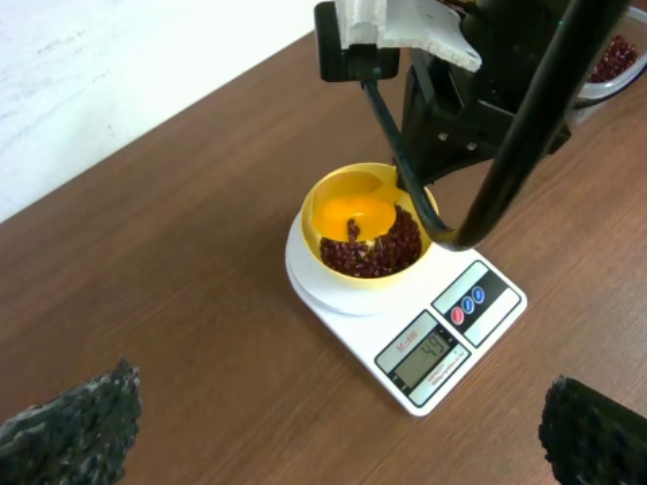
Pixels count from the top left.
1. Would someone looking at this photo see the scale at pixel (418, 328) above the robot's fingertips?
Yes.
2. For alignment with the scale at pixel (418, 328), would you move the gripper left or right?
Right, I think.
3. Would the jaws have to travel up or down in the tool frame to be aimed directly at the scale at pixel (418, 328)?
In the gripper frame, the vertical direction toward the scale at pixel (418, 328) is down.
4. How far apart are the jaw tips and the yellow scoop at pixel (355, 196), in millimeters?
Around 327 mm to the yellow scoop at pixel (355, 196).
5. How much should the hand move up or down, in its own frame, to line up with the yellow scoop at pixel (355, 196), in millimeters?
The TCP, moving up or down in the gripper's frame to center on the yellow scoop at pixel (355, 196), needs to go 70 mm down.
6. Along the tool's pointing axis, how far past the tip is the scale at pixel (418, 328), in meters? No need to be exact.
Roughly 0.25 m.
